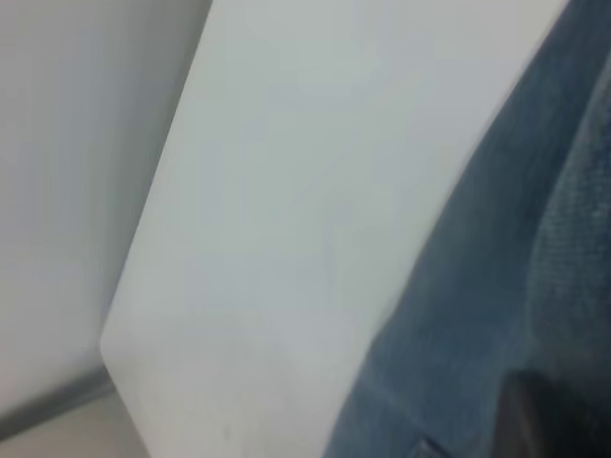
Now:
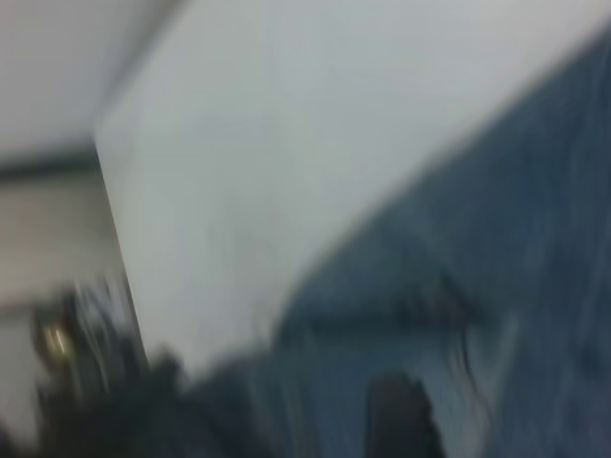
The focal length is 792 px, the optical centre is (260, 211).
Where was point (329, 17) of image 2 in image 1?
[265, 213]
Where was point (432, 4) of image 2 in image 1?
[339, 190]
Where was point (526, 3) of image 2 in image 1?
[406, 178]
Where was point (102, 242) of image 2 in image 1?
[138, 452]
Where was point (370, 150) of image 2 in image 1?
[334, 320]
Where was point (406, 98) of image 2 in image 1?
[347, 270]
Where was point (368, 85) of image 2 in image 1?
[314, 264]
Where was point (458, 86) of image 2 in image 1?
[382, 253]
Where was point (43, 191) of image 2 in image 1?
[70, 417]
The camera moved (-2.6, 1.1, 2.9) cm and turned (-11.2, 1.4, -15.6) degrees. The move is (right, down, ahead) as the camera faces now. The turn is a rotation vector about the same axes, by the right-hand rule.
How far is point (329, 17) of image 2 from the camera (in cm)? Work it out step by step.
Same point in image 1: (265, 213)
Lens distortion: small
Without the rotation = (265, 213) rotated by (11.2, -1.4, 15.6) degrees = (266, 57)
Disparity in x = 266 − 329 = -63 px
Pixels from centre = 266 − 260 = 6 px
Depth = (focal length × move right − pixels from centre × move ahead) / disparity = (792 × (-2.6) − 6 × 2.9) / (-63) = (-2059.2 − 17.4) / (-63) = -2076.6 / (-63) = 33.0 cm
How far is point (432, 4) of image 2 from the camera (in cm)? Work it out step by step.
Same point in image 1: (339, 190)
Lens distortion: small
Without the rotation = (339, 190) rotated by (11.2, -1.4, 15.6) degrees = (345, 55)
Disparity in x = 345 − 432 = -87 px
Pixels from centre = 345 − 260 = 85 px
Depth = (focal length × move right − pixels from centre × move ahead) / disparity = (792 × (-2.6) − 85 × 2.9) / (-87) = (-2059.2 − 246.5) / (-87) = -2305.7 / (-87) = 26.5 cm
